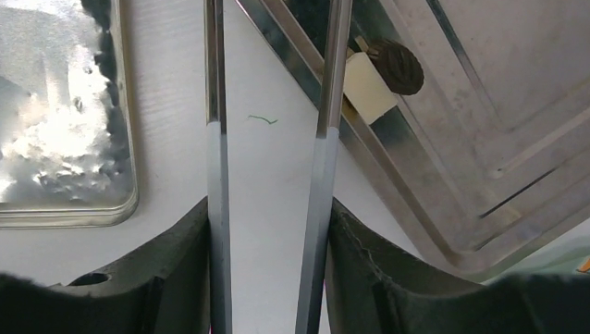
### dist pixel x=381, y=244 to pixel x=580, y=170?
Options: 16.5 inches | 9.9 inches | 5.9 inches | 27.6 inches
9.9 inches

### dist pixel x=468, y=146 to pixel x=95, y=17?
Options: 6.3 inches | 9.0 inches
9.0 inches

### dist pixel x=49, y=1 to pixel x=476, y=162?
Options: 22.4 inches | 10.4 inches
10.4 inches

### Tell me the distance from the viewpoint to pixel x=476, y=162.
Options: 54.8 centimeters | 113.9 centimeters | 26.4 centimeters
26.4 centimeters

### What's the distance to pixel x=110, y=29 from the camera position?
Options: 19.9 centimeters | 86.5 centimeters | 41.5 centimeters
19.9 centimeters

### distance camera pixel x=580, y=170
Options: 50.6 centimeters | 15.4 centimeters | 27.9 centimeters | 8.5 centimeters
27.9 centimeters

